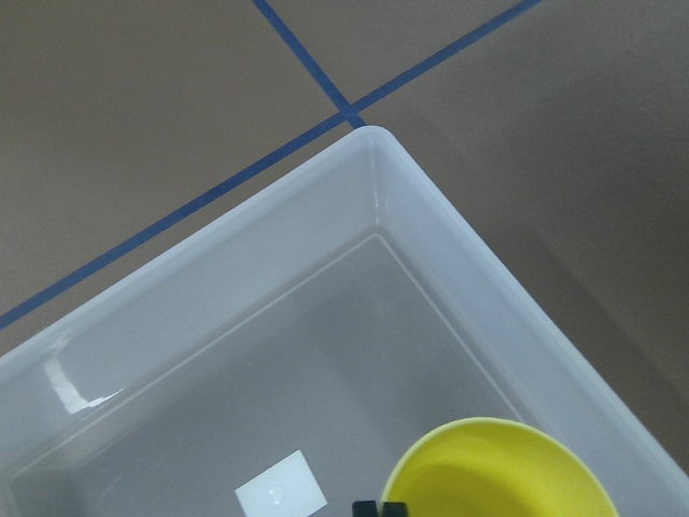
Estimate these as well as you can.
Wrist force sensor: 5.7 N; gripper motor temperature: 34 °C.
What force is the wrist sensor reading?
5.7 N
whether the surface at column 547, row 194 is farther from the viewer than the yellow cup seen at column 495, row 473
Yes
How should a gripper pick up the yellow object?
Grip it gently by its rim.
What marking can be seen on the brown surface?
It has straight blue lines that cross each other.
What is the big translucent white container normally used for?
Storing or carrying things.
